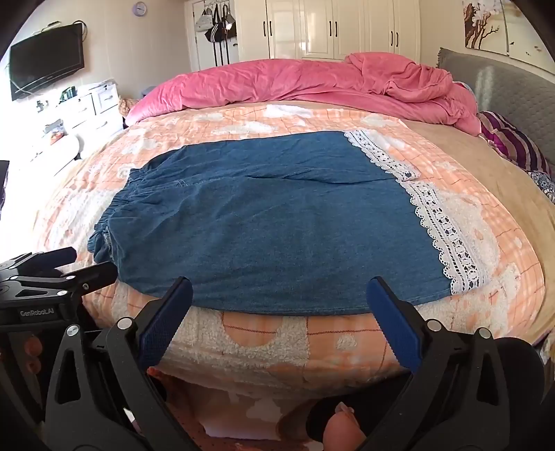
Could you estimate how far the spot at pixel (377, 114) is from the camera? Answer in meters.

0.58

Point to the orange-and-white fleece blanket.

(263, 343)

